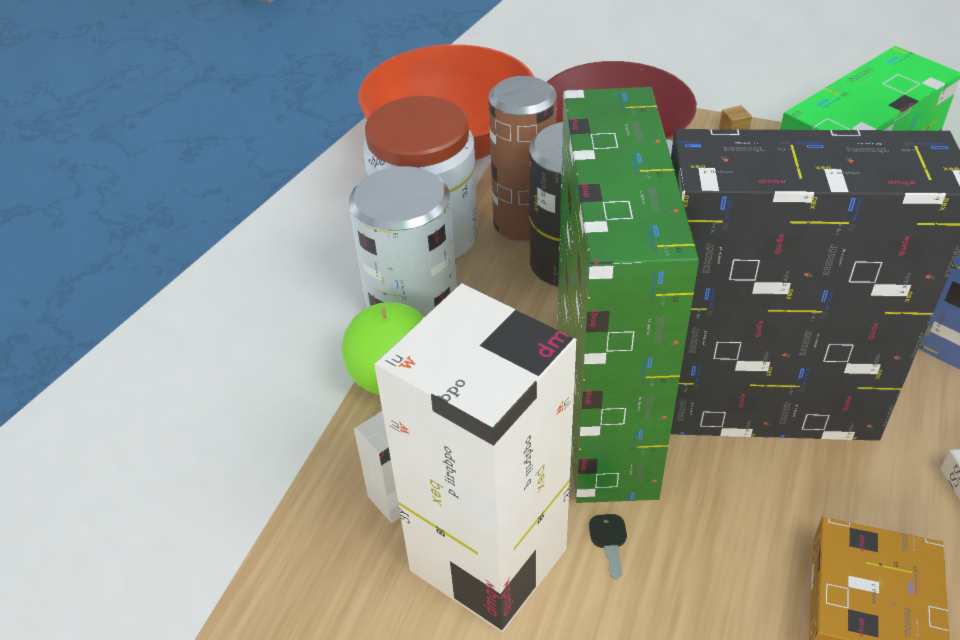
what depth is the block at 735,118 at
Give it in mm. Tell me briefly. Answer: 905 millimeters or so.
what depth is the box at 481,449 at
Give it in mm. Tell me briefly. Answer: 450 millimeters or so.
what depth is the can at 404,237 at
Give it in mm. Tell me briefly. Answer: 679 millimeters or so.
what depth is pixel 903,31 at
Give it in mm. Tell me briefly. Answer: 1049 millimeters or so.
what depth is pixel 379,151 at
Give it in mm. Tell me briefly. Answer: 732 millimeters or so.
